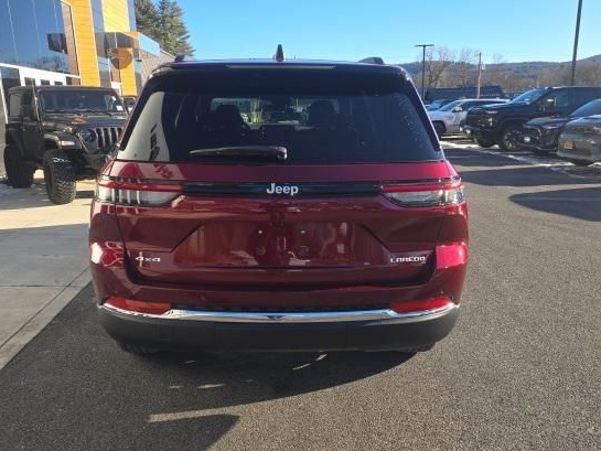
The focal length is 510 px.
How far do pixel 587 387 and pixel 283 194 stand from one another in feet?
7.28

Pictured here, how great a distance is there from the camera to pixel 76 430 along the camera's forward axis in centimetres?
263

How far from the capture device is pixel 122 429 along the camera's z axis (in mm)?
2655

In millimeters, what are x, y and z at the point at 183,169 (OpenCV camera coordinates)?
(-542, -261, 2338)

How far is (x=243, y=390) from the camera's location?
9.94 ft

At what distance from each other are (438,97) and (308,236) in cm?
5060

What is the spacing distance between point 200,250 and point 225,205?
251 mm

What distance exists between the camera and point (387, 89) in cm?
272

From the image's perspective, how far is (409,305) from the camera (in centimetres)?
249

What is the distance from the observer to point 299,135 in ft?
8.26

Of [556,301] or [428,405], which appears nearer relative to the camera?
[428,405]

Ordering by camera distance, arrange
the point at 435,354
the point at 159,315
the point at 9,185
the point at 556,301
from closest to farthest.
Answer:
the point at 159,315, the point at 435,354, the point at 556,301, the point at 9,185

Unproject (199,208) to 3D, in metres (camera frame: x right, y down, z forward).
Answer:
(-0.46, -0.08, 2.30)

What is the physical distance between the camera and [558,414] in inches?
111

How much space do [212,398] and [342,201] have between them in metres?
1.45

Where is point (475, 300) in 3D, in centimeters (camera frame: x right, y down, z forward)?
(149, 64, 441)

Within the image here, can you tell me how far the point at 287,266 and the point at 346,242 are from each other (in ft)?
0.98

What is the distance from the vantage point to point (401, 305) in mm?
2477

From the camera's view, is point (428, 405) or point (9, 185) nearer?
point (428, 405)

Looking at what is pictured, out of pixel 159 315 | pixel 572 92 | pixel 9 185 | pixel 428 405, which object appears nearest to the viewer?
pixel 159 315

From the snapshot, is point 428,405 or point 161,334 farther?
point 428,405

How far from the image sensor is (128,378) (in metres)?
3.14

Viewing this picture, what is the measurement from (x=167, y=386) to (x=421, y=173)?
1.95 m
